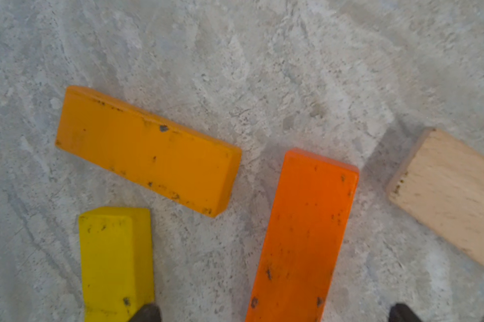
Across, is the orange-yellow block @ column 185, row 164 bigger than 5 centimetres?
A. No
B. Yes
A

